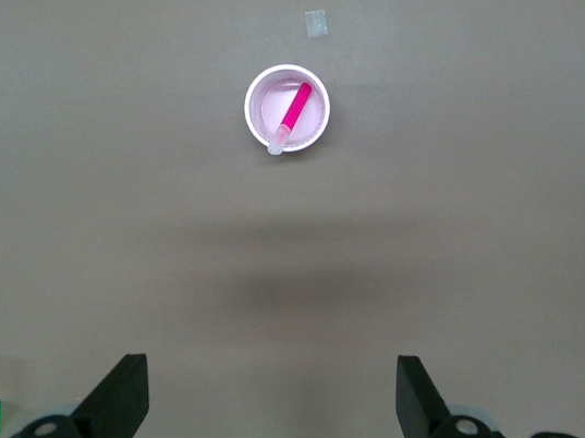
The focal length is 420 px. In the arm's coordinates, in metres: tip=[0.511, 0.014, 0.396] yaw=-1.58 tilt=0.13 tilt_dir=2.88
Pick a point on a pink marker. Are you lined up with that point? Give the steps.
Pink marker: pixel (303, 94)
Spot straight below the gripper: (302, 187)
Error right in the image ≈ 0.004 m
Error up in the image ≈ 0.116 m
Image right, in the arm's axes = (cos(yaw), sin(yaw)) = (cos(-1.58), sin(-1.58)) = (-0.009, -1.000)
Image up, in the arm's axes = (-sin(yaw), cos(yaw)) = (1.000, -0.009)
Move = error right * image right + error up * image up = 0.004 * (-0.009, -1.000) + 0.116 * (1.000, -0.009) = (0.116, -0.005) m
New position = tip + move = (0.511, 0.014) + (0.116, -0.005) = (0.627, 0.009) m
Distance to move = sqrt(0.116^2 + (-0.005)^2) = 0.116 m
Lined up (within 0.02 m)? 0.116 >= 0.02, so no
